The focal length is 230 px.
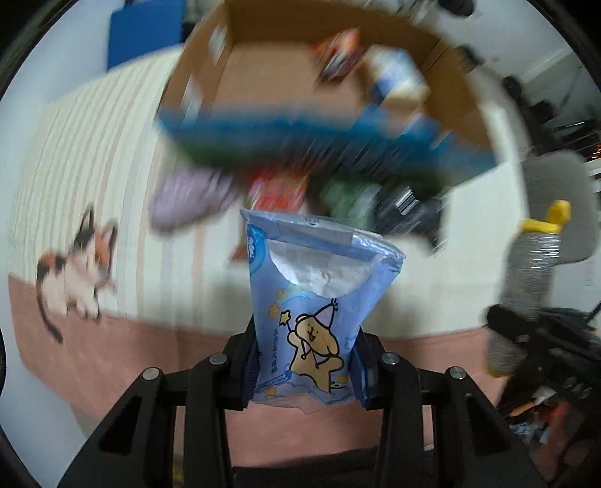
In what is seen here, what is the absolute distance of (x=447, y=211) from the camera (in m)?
0.28

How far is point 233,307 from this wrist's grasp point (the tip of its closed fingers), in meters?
0.14

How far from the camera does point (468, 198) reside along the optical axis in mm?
291

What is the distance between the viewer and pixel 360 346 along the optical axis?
0.08m

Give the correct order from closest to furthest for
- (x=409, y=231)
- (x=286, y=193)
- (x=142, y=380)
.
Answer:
(x=142, y=380) → (x=286, y=193) → (x=409, y=231)

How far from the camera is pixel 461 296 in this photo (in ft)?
0.93

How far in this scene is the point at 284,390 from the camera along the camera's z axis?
0.287ft

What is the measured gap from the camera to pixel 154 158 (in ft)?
0.79

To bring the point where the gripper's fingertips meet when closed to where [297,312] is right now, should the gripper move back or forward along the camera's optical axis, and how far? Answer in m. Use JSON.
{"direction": "back", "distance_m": 0.046}

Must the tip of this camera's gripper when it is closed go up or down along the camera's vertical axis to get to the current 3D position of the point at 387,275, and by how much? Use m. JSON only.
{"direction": "up", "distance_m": 0.027}

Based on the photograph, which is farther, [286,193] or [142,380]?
[286,193]

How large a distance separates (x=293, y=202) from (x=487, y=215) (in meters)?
0.33

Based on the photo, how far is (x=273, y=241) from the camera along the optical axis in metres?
0.08

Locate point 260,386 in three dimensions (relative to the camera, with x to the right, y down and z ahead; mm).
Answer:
(-19, 58, 89)

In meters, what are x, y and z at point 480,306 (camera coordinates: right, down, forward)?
(0.294, 0.085, 0.290)

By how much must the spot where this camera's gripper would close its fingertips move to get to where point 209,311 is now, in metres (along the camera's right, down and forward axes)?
(-0.107, 0.030, 0.114)

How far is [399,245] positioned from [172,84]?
0.32 meters

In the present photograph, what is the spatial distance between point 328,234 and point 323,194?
169 millimetres

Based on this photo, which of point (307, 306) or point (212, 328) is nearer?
point (307, 306)

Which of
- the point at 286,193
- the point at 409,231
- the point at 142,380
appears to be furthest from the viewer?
the point at 409,231

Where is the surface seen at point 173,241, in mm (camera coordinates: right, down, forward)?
(-153, -16, 242)

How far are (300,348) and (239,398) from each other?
3.2cm

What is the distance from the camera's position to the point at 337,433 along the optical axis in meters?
0.26

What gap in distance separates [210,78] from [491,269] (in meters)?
0.53

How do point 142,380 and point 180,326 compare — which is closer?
point 142,380

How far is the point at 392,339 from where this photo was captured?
10.56 inches

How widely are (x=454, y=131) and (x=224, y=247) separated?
31.0cm
